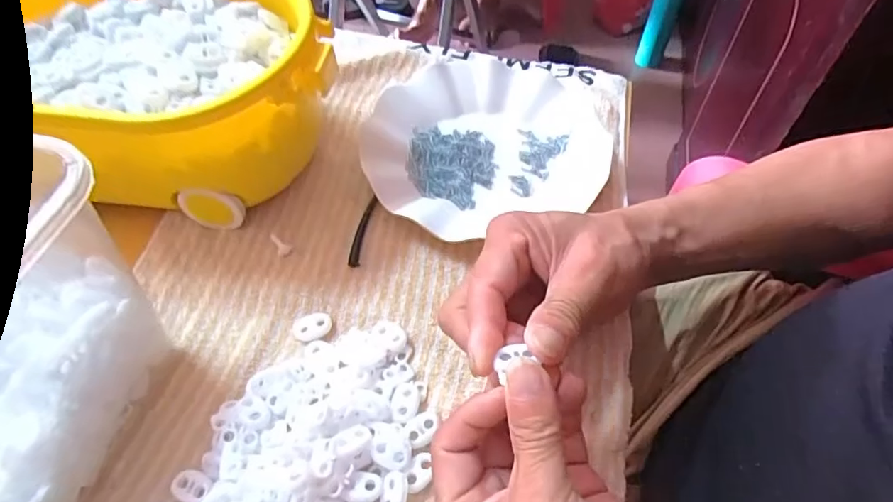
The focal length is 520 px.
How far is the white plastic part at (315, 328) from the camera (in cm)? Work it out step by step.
Edges: (292, 327), (333, 327)
True span ≈ 2.5 cm
Apparent span = 333 − 292 = 41 px
Depth = focal length × true span / apparent span = 520 × 2.5 / 41 = 31.7 cm
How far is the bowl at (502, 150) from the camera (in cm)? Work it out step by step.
Edges: (360, 148), (613, 148)
True span ≈ 19.9 cm
Apparent span = 613 − 360 = 253 px
Depth = focal length × true span / apparent span = 520 × 19.9 / 253 = 40.9 cm
